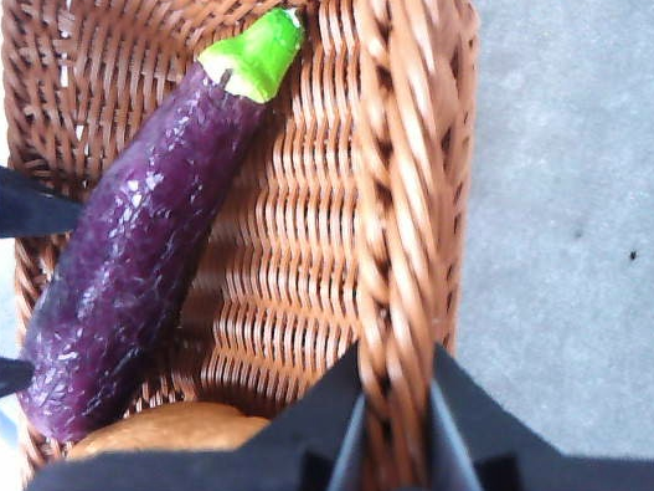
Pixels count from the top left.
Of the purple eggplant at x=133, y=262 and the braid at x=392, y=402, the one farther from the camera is the purple eggplant.
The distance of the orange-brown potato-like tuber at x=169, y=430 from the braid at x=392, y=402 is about 10.6 centimetres.
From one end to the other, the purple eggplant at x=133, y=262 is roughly 15.2 centimetres.
